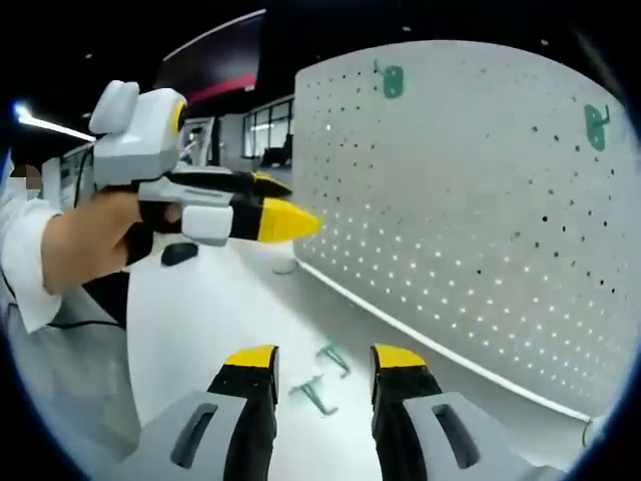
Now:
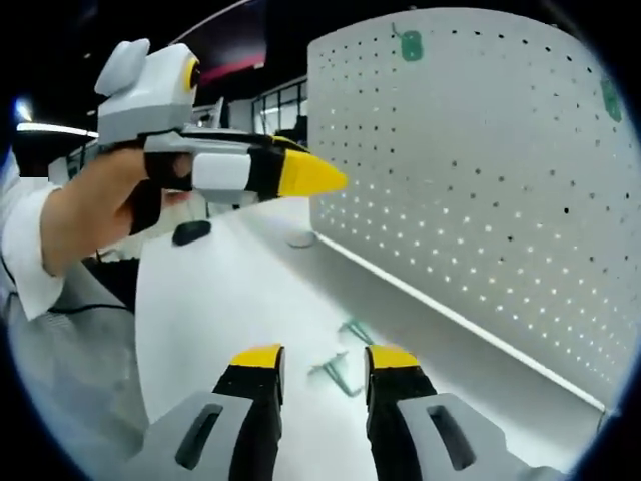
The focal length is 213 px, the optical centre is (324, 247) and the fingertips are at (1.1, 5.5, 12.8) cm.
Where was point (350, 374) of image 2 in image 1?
[326, 394]
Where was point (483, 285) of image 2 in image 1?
[454, 314]
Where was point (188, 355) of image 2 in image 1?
[178, 367]
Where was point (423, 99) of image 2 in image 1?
[401, 137]
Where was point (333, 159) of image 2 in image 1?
[314, 193]
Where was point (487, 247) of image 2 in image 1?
[457, 279]
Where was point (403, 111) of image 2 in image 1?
[382, 148]
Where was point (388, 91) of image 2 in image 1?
[368, 128]
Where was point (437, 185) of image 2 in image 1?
[411, 221]
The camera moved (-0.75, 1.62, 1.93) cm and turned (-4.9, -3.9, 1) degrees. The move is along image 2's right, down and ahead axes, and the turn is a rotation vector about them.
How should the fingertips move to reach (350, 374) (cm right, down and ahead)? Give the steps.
In image 1: (326, 394)
Lens distortion: too large to triangulate
Estimated depth ≈ 17.8 cm
Right of the camera ≈ 2.5 cm
Down from the camera ≈ 12.2 cm
From the fingertips = (right, down, depth) - fingertips = (2.5, 12.2, 17.8) - (1.1, 5.5, 12.8) = (1.4, 6.7, 5.0) cm
Between the fingers? no
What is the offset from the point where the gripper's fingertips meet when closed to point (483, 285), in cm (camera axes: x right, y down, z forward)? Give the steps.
In image 1: (454, 314)
Lens distortion: too large to triangulate
Estimated depth ≈ 18.4 cm
Right of the camera ≈ 17.5 cm
Down from the camera ≈ 4.1 cm
From the fingertips = (right, down, depth) - fingertips = (17.5, 4.1, 18.4) - (1.1, 5.5, 12.8) = (16.4, -1.4, 5.6) cm
Between the fingers? no
